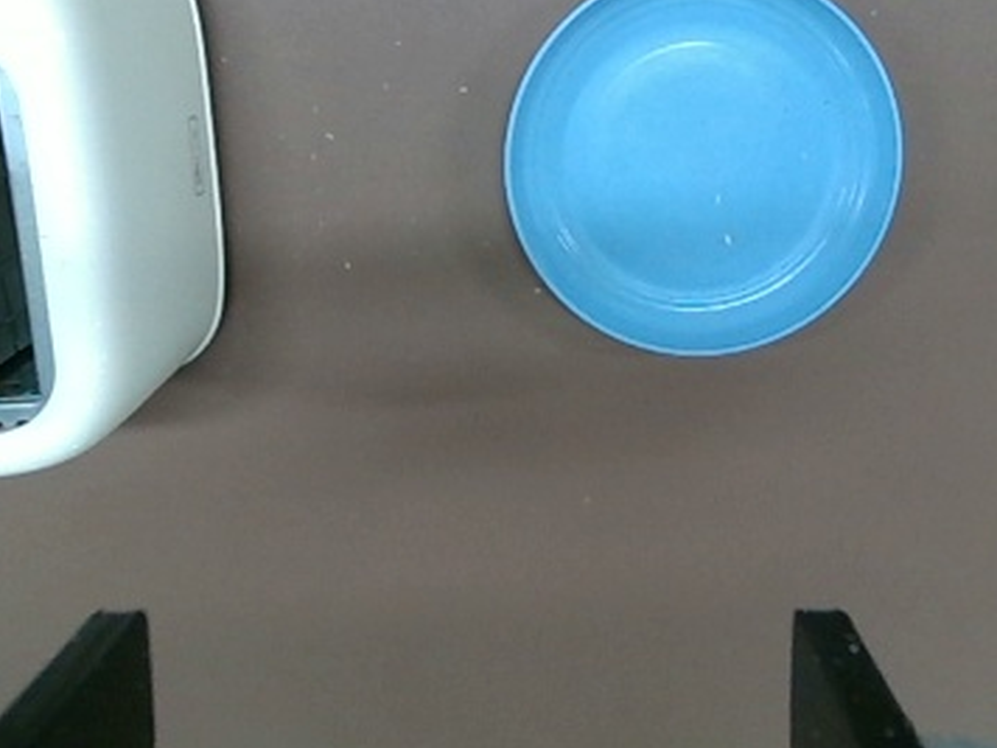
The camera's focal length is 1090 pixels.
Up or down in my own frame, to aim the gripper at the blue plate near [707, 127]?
Up.
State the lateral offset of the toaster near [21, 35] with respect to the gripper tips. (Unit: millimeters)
179mm left.
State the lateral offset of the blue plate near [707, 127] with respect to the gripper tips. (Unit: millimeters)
93mm right.
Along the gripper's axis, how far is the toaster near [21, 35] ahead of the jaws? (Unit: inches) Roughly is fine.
9in.
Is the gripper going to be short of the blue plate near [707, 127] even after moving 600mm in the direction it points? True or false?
False.
